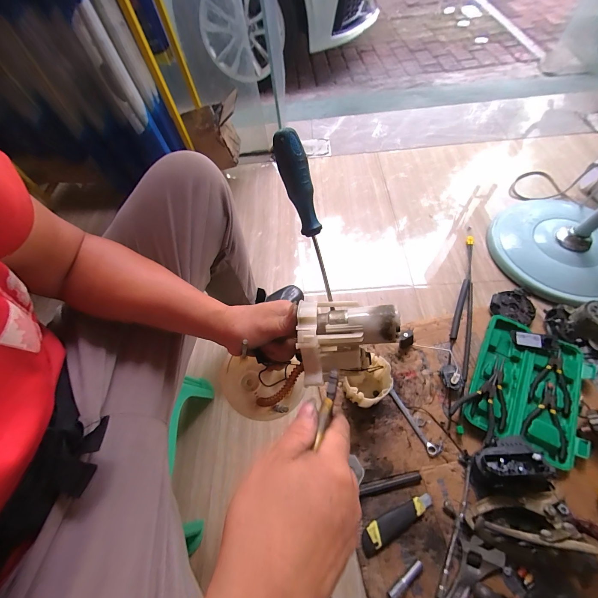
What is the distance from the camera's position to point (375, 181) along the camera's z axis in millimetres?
1057

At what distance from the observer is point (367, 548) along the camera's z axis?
0.532m

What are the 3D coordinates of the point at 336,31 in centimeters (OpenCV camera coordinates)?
(21.2, -151.0, 154.0)

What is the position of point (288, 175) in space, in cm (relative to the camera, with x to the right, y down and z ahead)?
(-1.0, -11.7, 25.9)

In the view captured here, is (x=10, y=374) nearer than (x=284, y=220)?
Yes

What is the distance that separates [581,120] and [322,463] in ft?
6.460

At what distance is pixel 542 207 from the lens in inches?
36.92

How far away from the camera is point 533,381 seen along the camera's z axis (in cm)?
65.1

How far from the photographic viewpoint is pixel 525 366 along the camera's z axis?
66.9cm

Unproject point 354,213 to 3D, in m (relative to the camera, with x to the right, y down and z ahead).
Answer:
(0.221, -0.338, 1.085)

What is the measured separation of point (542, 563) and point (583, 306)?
1.955ft

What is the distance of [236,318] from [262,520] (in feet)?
0.646

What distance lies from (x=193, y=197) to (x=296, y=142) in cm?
21.5

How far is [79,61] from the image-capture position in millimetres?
652

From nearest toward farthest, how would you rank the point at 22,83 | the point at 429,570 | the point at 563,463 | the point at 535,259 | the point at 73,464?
the point at 73,464 → the point at 429,570 → the point at 563,463 → the point at 22,83 → the point at 535,259

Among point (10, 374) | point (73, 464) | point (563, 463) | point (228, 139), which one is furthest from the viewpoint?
point (228, 139)

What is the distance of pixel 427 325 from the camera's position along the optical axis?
2.463ft

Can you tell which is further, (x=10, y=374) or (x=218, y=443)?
(x=218, y=443)

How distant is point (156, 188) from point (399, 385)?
662 millimetres

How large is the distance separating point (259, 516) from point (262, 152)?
1.281 metres

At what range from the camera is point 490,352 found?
0.697 metres

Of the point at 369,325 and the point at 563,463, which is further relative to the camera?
the point at 563,463

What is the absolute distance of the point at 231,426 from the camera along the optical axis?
0.698 meters
